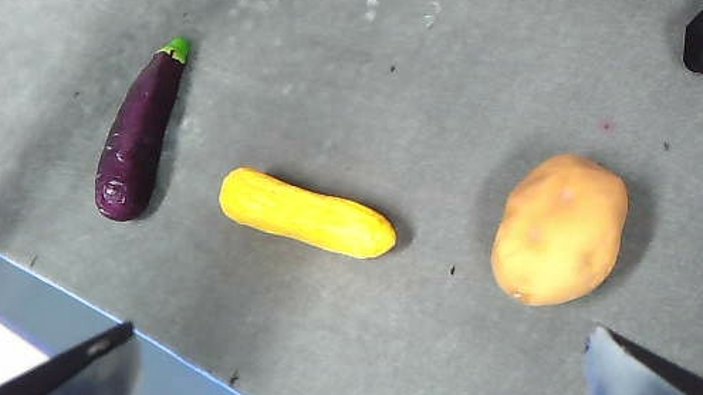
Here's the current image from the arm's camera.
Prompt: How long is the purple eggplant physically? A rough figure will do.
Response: ~0.15 m

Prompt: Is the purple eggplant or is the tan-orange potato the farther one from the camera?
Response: the purple eggplant

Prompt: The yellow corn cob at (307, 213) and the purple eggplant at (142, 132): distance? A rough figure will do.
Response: ~0.17 m

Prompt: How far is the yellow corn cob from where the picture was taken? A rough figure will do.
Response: ~0.41 m

